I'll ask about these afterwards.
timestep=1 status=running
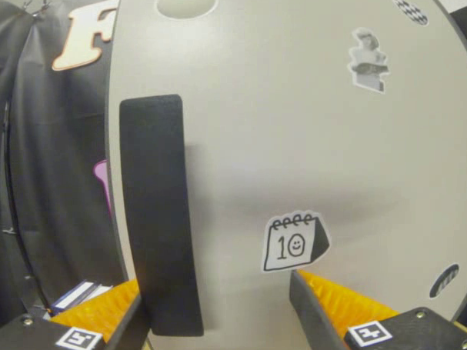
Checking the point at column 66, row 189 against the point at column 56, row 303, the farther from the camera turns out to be the point at column 66, row 189.
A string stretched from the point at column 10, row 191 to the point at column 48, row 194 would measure 16 centimeters.
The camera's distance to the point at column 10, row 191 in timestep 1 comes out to 56 centimeters.
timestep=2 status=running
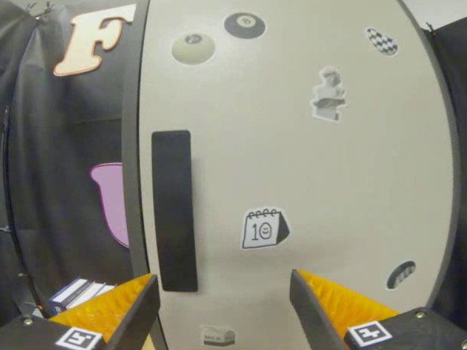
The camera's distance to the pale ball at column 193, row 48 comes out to 21 centimeters.
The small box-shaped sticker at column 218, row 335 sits 22 centimeters from the camera.
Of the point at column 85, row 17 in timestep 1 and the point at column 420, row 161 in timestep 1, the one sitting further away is the point at column 85, row 17 in timestep 1.
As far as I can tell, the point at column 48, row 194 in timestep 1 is 59 centimeters from the camera.
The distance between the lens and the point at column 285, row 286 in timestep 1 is 15 centimeters.
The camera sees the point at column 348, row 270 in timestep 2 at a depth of 22 centimeters.
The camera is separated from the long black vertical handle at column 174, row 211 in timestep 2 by 19 centimeters.
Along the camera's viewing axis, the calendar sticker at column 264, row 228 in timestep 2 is 22 centimeters out.
